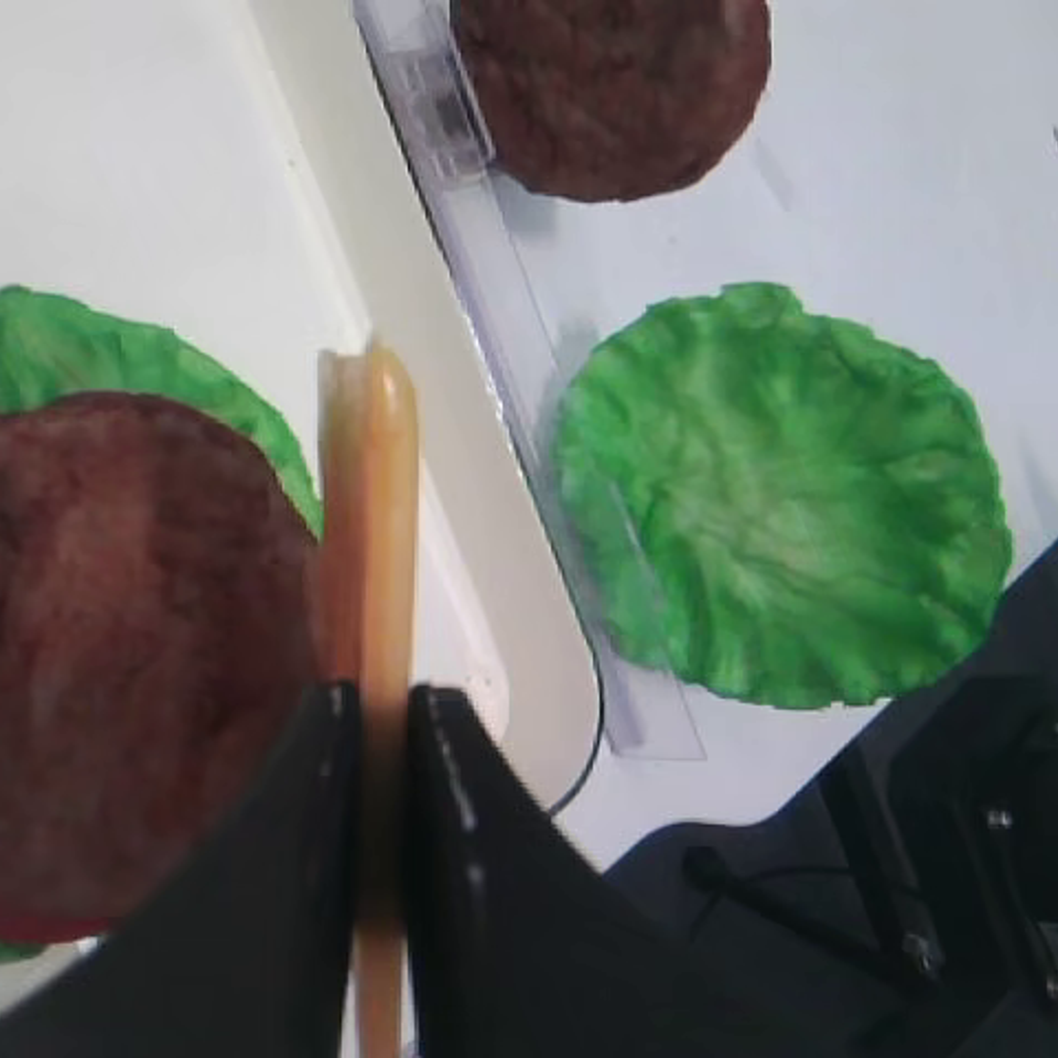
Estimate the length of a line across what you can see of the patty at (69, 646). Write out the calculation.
Real size ≈ 8.5 cm
Endpoints: (61, 917), (77, 397)
Size in the image = √((77 - 61)² + (917 - 397)²) = 520 px
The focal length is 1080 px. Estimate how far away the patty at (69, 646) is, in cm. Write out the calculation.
Distance = focal length × real size / size in the image = 1080 × 8.5 / 520 = 17.7 cm
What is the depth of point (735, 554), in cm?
29.4
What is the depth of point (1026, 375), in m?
0.499
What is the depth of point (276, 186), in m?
0.267
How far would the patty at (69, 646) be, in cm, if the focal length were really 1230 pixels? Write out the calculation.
Distance = focal length × real size / size in the image = 1230 × 8.5 / 520 = 20.1 cm
